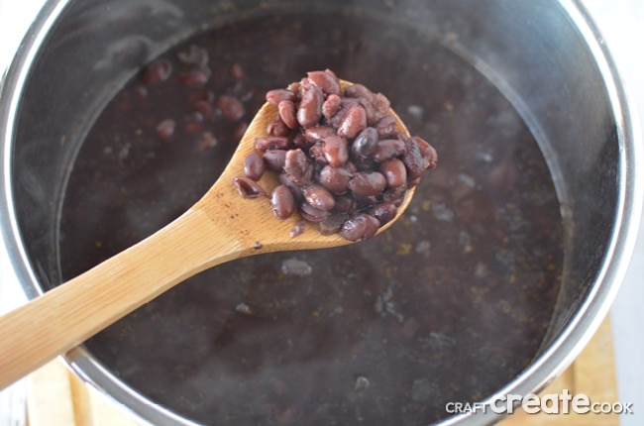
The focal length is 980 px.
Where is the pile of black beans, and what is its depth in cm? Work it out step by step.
Location: (335, 157)
Endpoints: (258, 139), (416, 182)
Size in pixels = √((416 − 258)² + (182 − 139)²) = 164 px
Actual size ≈ 5.5 cm
Depth = focal length × actual size / size in pixels = 980 × 5.5 / 164 = 32.9 cm
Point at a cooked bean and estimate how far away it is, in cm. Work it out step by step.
Location: (310, 107)
Endpoints: (305, 128), (315, 86)
Size in pixels = √((315 − 305)² + (128 − 86)²) = 43 px
Actual size ≈ 1.4 cm
Depth = focal length × actual size / size in pixels = 980 × 1.4 / 43 = 31.9 cm
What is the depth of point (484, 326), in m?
0.374
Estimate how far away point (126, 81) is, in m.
0.411
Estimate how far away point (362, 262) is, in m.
0.378
